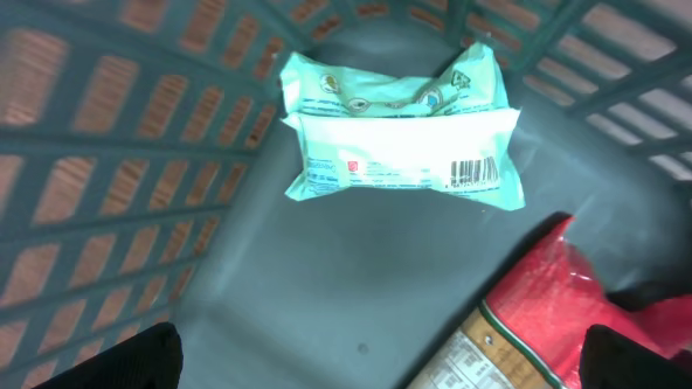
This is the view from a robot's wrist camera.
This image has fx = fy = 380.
how much sideways and how much vertical for the gripper to target the barcode at column 473, row 173
Measure in cm. Use a full sentence.
Answer: The planar move that aligns the end effector with the barcode at column 473, row 173 is 4.8 cm right and 0.8 cm up.
How deep is the barcode at column 473, row 173 relative to the fingertips, in the gripper's pointing direction? Measure in cm. Use a full sentence.
Answer: Moving straight along its axis, the tool tip reaches the level of the barcode at column 473, row 173 after 10.1 cm.
